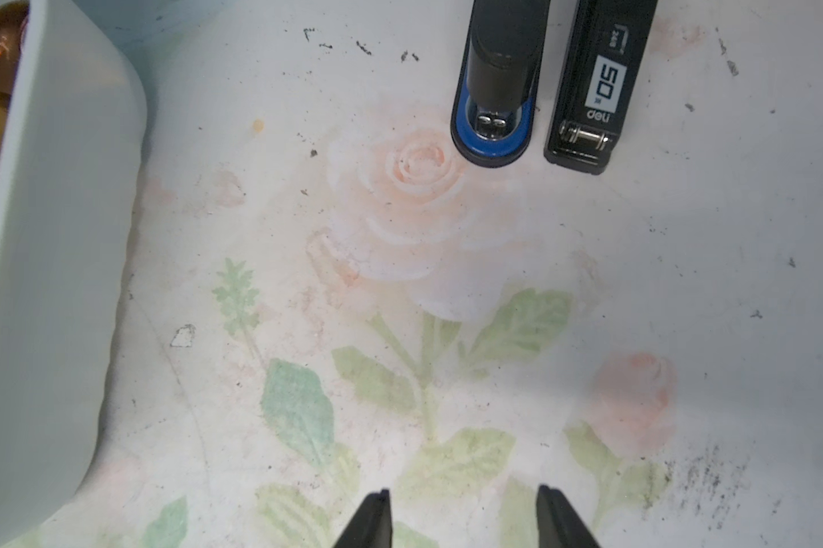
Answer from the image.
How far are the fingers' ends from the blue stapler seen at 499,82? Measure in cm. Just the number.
13.8
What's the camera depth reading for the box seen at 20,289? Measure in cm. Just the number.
13.4
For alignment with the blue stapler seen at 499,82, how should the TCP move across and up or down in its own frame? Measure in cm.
right by 1.8 / up by 8.7
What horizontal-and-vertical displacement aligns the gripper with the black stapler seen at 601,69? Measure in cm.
right by 6.4 / up by 9.1
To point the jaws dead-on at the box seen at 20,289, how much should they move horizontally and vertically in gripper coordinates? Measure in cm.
left by 15.2 / up by 2.6
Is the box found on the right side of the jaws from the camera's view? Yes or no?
no
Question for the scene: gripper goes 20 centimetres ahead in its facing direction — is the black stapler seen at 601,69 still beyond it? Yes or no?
no
